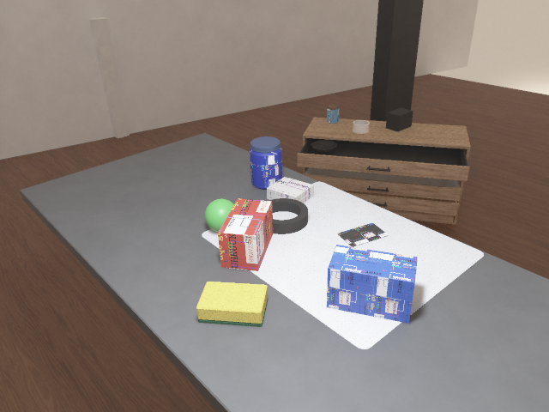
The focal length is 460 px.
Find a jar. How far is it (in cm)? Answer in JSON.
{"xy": [265, 161], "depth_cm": 105.3}
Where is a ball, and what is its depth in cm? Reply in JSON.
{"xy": [217, 213], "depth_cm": 89.4}
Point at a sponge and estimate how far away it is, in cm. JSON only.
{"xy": [232, 304], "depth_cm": 70.1}
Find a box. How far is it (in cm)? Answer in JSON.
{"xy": [290, 190], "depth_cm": 102.4}
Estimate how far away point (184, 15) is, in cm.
385.1
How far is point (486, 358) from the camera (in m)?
0.64
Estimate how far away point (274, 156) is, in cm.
105.3
